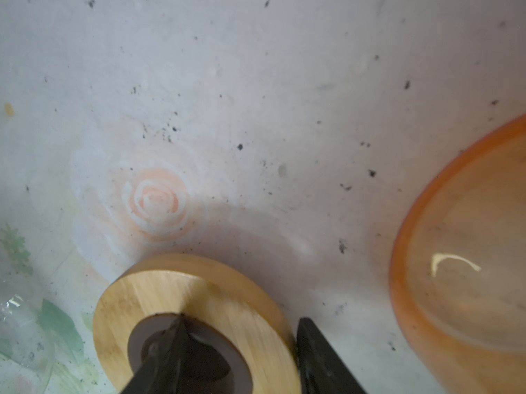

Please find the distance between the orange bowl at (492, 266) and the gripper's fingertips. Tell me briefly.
Estimated at 9.9 cm.

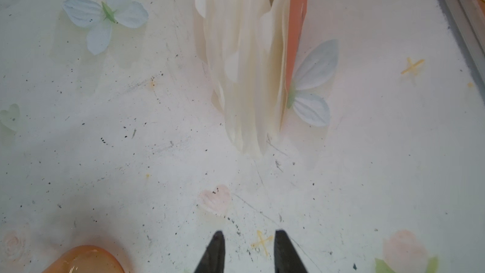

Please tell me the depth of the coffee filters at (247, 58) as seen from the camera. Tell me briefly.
About 11.9 cm from the camera.

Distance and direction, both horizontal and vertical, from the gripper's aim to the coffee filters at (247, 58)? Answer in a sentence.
Jog 0.1 cm to the right and 6.6 cm up.

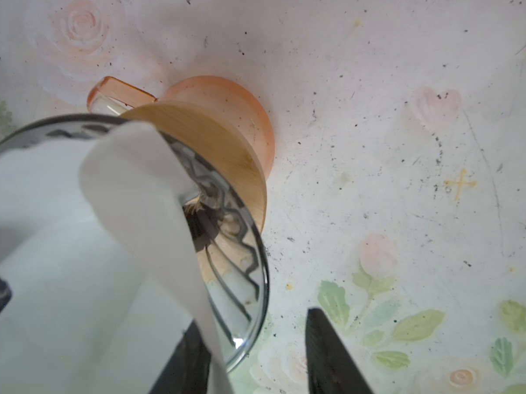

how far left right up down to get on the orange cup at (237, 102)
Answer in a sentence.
1.4 cm to the left and 2.0 cm up should do it.

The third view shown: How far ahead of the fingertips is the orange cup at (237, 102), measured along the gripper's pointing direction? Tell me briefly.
16.4 cm in the pointing direction.

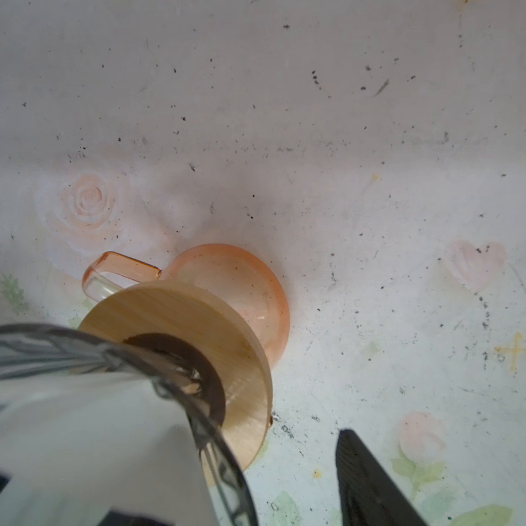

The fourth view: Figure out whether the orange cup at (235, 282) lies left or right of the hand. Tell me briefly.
Confirmed: left.

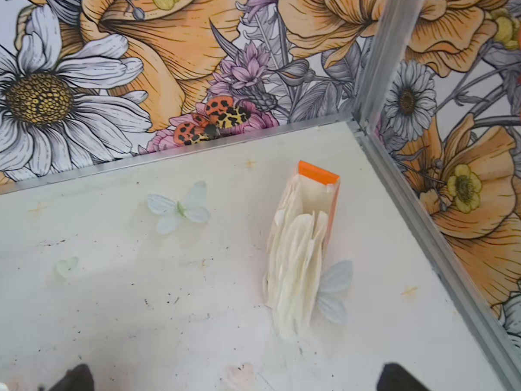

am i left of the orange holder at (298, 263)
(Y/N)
Y.

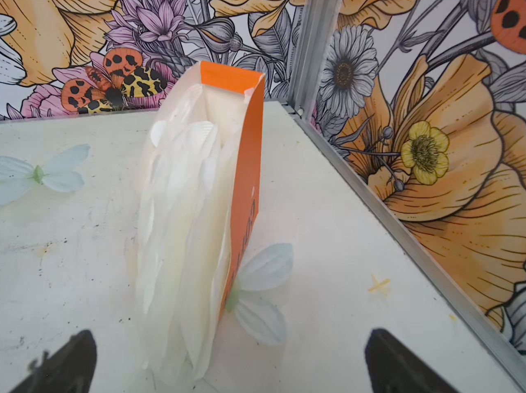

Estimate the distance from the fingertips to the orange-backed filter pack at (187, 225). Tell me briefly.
Something like 6.3 cm.

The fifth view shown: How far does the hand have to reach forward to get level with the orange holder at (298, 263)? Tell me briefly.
Something like 19.2 cm.

